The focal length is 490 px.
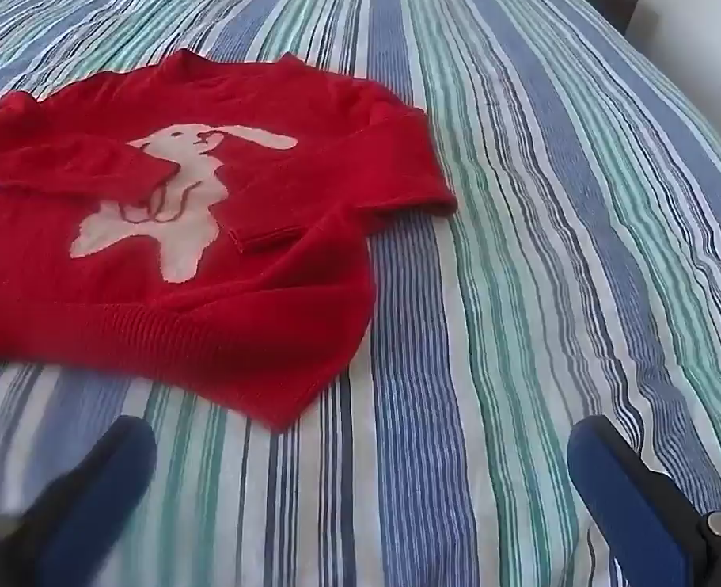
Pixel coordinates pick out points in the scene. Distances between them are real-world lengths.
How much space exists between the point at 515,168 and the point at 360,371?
308mm

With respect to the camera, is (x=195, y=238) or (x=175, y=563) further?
(x=195, y=238)

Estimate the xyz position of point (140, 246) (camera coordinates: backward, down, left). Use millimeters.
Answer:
(-362, -36, 175)

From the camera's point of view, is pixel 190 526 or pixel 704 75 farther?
pixel 704 75

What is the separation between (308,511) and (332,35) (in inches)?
25.13

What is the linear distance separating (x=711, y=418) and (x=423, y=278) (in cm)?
27.0

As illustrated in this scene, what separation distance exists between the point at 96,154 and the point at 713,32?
182.7 cm

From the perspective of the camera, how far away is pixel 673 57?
4.632 feet

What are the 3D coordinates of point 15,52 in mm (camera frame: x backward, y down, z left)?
(-569, -382, 554)

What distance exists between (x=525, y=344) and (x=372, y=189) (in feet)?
0.58

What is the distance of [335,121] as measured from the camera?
0.49 metres

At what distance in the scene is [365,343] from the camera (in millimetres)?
341

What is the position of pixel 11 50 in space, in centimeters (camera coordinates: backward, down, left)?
(-57.4, -39.3, 57.0)

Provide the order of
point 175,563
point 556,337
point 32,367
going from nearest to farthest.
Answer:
point 175,563 → point 32,367 → point 556,337

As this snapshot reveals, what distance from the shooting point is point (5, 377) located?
0.914ft

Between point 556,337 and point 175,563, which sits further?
point 556,337

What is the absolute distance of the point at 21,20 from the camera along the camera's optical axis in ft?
2.15

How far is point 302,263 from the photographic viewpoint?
33.9cm

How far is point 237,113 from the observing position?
486 mm

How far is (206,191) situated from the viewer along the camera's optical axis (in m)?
0.41

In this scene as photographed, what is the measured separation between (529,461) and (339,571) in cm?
14.1

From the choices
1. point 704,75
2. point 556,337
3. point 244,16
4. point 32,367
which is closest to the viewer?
point 32,367

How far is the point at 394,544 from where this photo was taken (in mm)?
260
